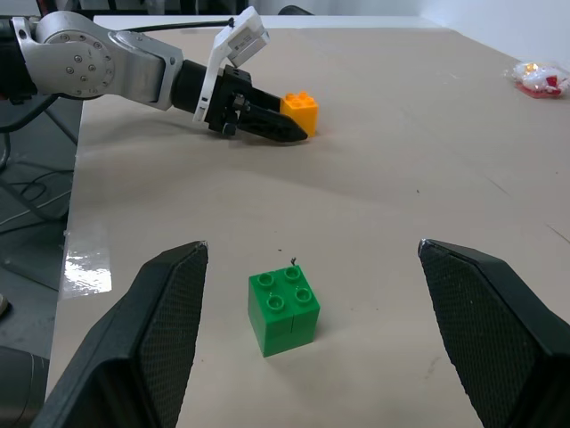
(1) Is a yellow-orange cube visible?
Solution: yes
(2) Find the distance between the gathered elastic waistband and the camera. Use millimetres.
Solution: I don't see the gathered elastic waistband anywhere in the frame.
(3) Locate a green cube and estimate the distance from the camera (millimetres).
Solution: (x=282, y=312), 185 mm
